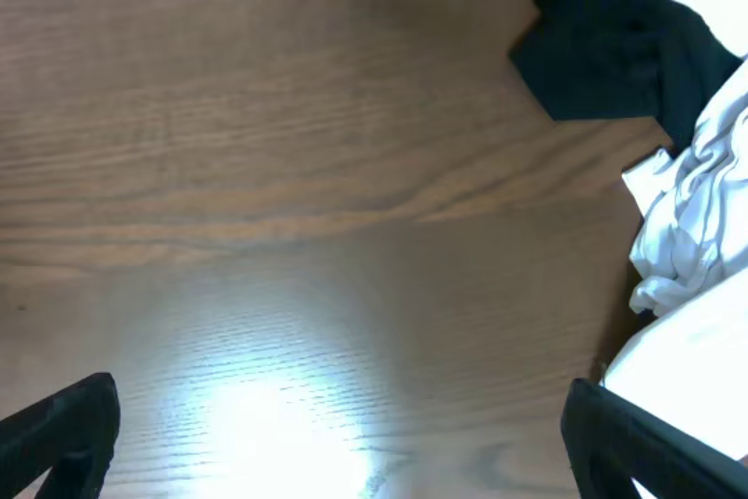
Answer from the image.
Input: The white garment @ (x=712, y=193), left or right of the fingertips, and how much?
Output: Right: 24.5 cm.
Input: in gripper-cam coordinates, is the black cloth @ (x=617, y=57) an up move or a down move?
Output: Up.
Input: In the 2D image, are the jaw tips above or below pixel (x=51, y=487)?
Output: Above.
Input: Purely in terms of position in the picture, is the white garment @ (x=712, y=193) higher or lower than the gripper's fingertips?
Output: Higher.
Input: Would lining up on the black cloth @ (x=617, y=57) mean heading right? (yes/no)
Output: Yes.
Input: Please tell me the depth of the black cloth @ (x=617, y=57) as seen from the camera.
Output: 31.0 cm.
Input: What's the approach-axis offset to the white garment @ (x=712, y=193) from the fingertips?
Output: 21.3 cm.
